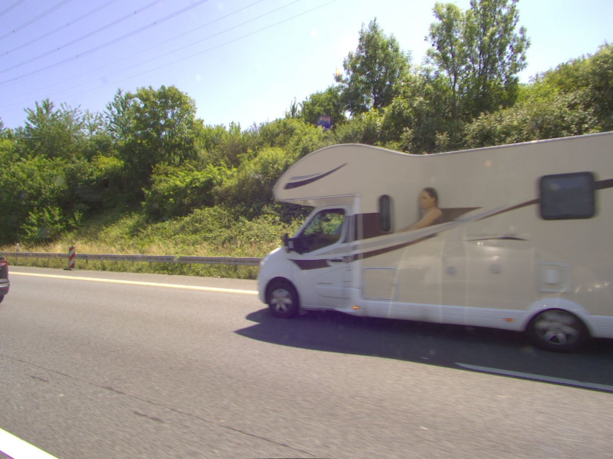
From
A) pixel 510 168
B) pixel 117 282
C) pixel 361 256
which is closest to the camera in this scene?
pixel 510 168

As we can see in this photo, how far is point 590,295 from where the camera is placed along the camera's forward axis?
15.9ft

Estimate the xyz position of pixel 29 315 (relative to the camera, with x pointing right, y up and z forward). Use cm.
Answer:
(-551, -165, 724)

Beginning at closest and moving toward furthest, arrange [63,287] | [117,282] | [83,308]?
[83,308] < [63,287] < [117,282]

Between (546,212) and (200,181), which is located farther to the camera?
(200,181)

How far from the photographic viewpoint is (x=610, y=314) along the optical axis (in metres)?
4.74

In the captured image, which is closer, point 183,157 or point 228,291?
point 228,291

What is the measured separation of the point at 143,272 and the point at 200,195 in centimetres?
862

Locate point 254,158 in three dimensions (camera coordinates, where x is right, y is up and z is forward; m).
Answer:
(-3.65, 4.80, 26.46)

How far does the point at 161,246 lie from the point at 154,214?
771 cm

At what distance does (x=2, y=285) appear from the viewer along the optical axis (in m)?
7.85

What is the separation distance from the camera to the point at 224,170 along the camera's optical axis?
25047 mm

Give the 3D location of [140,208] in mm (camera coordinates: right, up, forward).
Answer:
(-13398, 1603, 29743)

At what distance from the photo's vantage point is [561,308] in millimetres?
4961

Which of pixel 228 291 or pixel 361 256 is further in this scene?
pixel 228 291

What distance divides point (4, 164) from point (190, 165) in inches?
666

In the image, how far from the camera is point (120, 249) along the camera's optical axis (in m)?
22.8

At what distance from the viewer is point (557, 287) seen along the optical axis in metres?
5.02

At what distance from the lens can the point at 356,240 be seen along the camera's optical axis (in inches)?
265

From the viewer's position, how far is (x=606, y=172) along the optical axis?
4.76m

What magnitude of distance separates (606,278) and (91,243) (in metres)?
27.5

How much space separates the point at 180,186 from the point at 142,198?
7.38 m

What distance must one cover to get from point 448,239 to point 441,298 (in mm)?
853
